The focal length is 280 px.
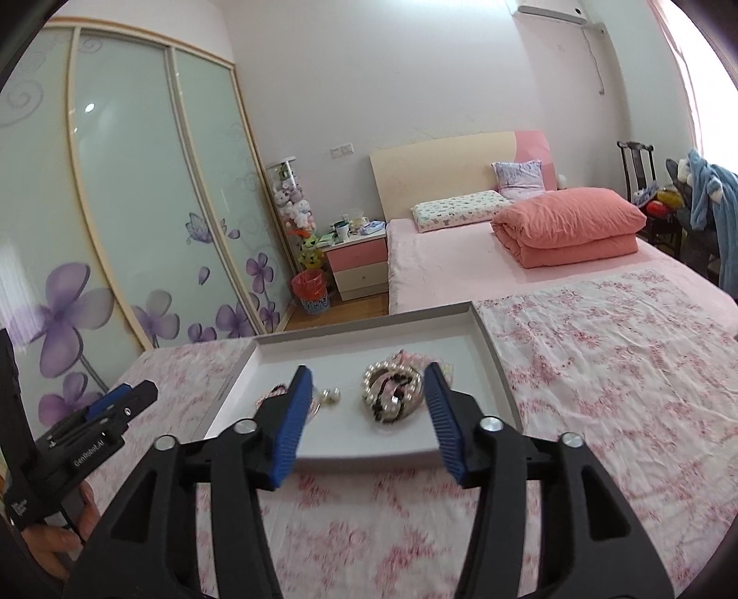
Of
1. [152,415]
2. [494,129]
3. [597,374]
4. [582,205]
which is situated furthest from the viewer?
[494,129]

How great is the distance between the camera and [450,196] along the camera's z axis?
6.692ft

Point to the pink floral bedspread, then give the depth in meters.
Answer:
(600, 369), 0.223 meters

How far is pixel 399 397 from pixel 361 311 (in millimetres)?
1736

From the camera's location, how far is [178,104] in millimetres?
1081

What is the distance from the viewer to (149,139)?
3.078 ft

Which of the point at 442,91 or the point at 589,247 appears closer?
the point at 589,247

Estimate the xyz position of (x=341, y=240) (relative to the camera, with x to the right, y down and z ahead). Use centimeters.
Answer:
(-20.1, -42.8, 203.7)

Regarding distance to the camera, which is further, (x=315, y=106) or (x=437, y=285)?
(x=315, y=106)

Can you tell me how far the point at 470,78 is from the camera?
163.9 cm

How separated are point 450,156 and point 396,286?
1.329 m

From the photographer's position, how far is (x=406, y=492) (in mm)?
191

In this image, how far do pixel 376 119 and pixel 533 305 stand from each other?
2074 mm

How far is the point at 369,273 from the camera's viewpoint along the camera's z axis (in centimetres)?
208.0

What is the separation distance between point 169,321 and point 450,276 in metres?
1.271

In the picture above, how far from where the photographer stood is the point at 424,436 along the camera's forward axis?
9.35 inches

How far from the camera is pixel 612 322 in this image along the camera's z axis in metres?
0.271

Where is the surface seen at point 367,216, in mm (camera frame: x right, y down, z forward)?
(-8, -672, 2246)
